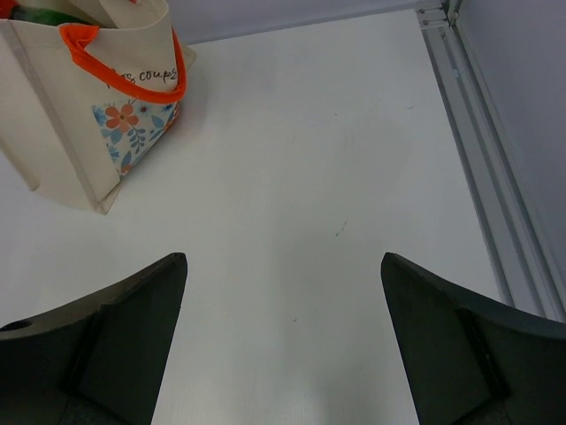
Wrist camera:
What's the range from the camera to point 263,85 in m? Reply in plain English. Depth: 0.578 meters.
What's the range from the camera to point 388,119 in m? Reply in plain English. Depth: 0.514 meters.
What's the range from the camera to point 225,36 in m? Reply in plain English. Depth: 0.649 meters.
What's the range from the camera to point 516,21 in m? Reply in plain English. Depth: 0.465 meters.
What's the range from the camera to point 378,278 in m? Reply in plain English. Depth: 0.423 meters.
